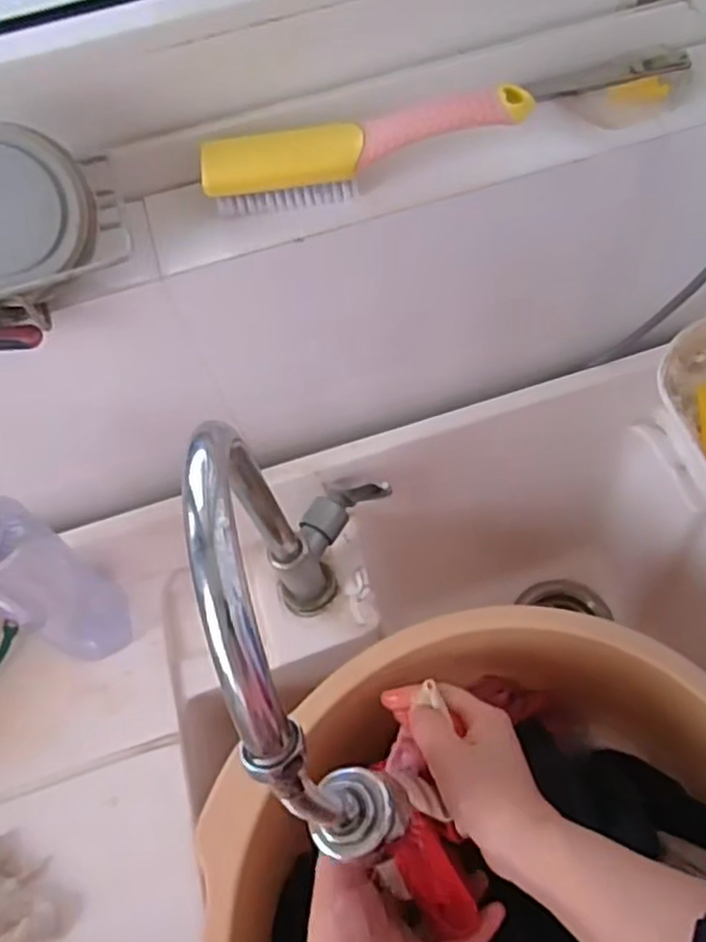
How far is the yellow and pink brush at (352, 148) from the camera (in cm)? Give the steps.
Opposite edges: (200, 175), (534, 110)
Real span across the line of sight ≈ 18.6 cm
Span in pixels = √((534 − 200)² + (175 − 110)²) = 340 px
Focal length ≈ 740 px
Distance from the camera = focal length × real span ÷ span in pixels = 740 × 18.6 ÷ 340 = 40.5 cm
